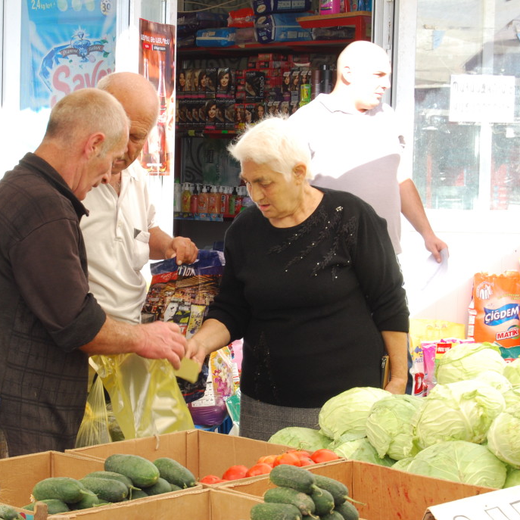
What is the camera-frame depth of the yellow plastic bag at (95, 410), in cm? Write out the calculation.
Opposite edges: (90, 373), (100, 444)
Physical size parallel to the image plane: about 23.9 cm
Size in pixels = sqrt((100 - 90)^2 + (444 - 373)^2) = 72 px
Focal length: about 880 px
Distance = focal length * physical size / size in pixels = 880 * 23.9 / 72 = 292.1 cm
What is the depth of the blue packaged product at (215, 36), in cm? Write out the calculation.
Opposite edges: (195, 37), (235, 37)
Physical size parallel to the image plane: about 35.8 cm
Size in pixels = 235 - 195 = 40 px
Distance = focal length * physical size / size in pixels = 880 * 35.8 / 40 = 787.6 cm
